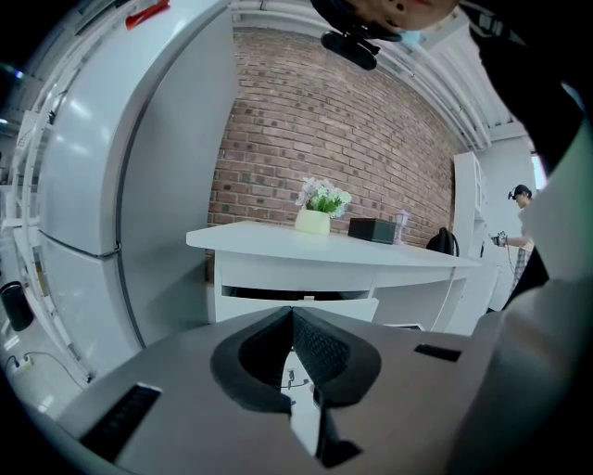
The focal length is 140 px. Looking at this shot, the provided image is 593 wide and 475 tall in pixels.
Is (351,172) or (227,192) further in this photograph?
(351,172)

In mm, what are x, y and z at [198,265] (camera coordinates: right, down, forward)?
(-462, 129, 593)

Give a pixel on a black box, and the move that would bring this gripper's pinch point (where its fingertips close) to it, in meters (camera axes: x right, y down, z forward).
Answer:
[372, 229], offset (0.310, -0.092, 0.424)

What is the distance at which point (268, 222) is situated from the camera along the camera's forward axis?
0.76 metres

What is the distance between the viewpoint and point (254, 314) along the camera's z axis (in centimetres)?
8.7

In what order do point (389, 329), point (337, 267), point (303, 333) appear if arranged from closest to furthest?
point (389, 329), point (303, 333), point (337, 267)

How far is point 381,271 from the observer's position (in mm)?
286

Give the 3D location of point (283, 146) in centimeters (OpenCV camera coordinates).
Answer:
(-6.3, -52.3, 70.7)

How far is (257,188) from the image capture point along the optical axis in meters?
0.72

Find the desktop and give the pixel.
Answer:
(323, 248)

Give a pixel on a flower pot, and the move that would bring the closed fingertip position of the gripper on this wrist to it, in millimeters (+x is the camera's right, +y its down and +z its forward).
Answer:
(316, 218), offset (63, -122, 354)

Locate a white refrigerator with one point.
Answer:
[93,186]

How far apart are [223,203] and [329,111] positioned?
2.883 feet

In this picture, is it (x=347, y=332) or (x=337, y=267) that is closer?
(x=347, y=332)

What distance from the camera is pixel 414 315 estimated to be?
564mm

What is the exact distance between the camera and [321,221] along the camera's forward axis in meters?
0.47

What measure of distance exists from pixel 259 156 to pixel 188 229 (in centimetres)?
52.0

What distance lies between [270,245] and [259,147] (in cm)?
73.5

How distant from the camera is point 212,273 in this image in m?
0.71

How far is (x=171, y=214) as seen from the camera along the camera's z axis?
34.4cm

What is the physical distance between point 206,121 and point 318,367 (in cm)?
70.6
